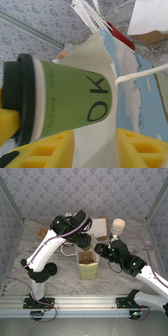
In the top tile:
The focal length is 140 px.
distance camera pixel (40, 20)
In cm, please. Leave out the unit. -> 74.2
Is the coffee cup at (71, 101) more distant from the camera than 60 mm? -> yes
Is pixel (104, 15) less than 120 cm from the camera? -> yes
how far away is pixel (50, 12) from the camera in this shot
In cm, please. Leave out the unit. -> 68.3
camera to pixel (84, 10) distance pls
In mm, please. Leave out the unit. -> 380
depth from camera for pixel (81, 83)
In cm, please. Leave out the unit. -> 12.7
